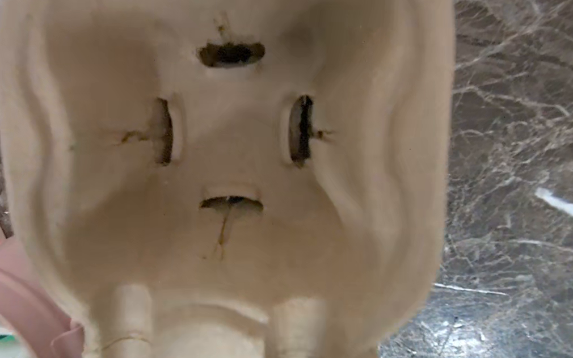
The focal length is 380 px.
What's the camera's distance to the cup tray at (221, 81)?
5 in.
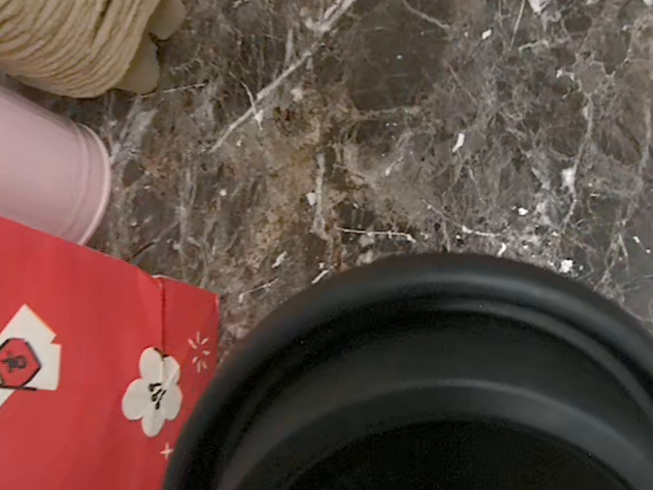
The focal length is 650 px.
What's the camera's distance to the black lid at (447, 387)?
3 in.
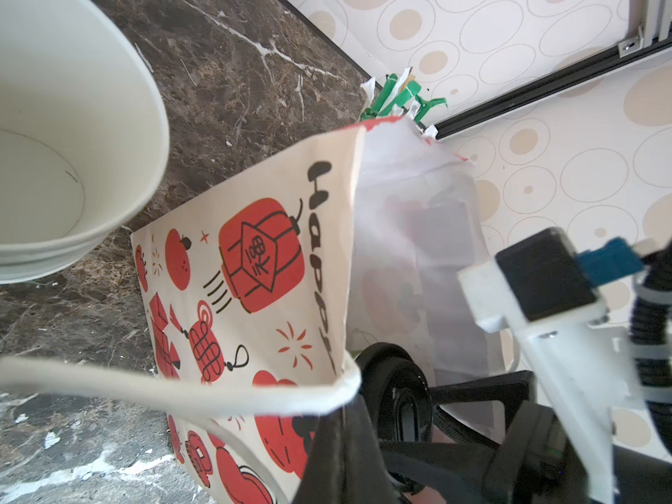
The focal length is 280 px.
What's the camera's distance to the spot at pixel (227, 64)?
14 in.
